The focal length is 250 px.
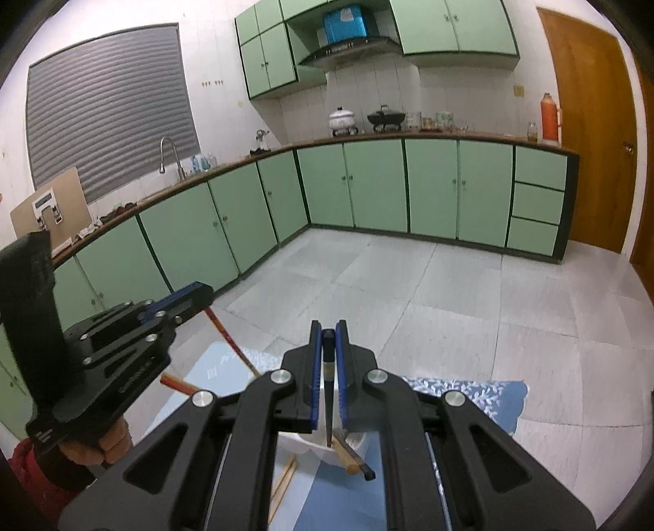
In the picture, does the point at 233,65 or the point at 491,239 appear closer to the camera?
the point at 491,239

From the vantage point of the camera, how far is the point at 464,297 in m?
1.181

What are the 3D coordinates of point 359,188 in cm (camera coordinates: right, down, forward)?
(23.5, -59.4, 181.6)

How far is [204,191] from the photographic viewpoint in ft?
4.420

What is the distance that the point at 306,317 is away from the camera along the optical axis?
4.258 feet

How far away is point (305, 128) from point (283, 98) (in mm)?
464

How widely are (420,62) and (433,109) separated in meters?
0.424

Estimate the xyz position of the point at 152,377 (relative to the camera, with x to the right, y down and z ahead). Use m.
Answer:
(-0.094, 0.059, 0.100)

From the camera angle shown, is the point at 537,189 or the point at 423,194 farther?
the point at 423,194

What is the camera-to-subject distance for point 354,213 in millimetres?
1963

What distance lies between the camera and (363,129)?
202.5 cm

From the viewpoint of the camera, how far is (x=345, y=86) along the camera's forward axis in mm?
1862

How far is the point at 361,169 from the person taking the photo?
5.622ft

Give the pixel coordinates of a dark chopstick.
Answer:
(328,392)

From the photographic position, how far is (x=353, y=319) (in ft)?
4.022

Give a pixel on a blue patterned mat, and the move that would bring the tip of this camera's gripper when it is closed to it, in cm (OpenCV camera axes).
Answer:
[487, 396], offset (24.7, 16.4, 16.6)

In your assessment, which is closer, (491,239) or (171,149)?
(491,239)

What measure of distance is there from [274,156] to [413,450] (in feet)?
6.604

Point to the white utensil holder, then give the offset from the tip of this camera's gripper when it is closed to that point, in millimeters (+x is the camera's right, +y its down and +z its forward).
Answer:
[302, 442], offset (-27, 138, 75)

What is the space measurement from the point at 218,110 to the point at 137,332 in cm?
236.4
